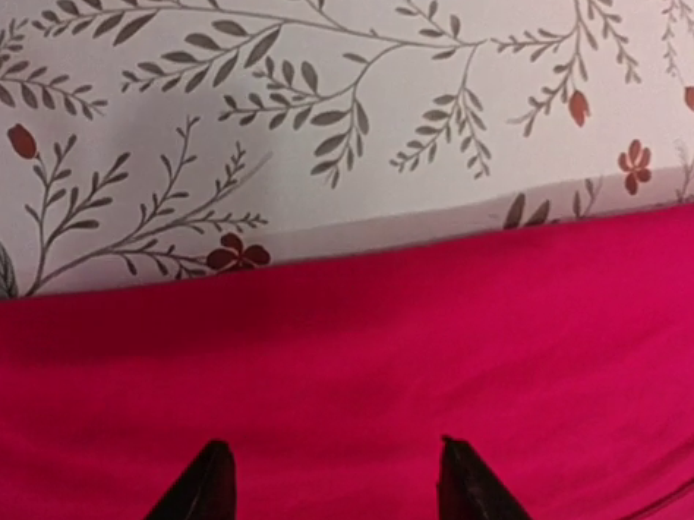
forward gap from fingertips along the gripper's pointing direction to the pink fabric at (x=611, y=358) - 5.0 centimetres
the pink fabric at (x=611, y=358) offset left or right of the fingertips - 9.4 centimetres to the right
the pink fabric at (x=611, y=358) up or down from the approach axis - down
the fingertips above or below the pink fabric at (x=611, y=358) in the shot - below
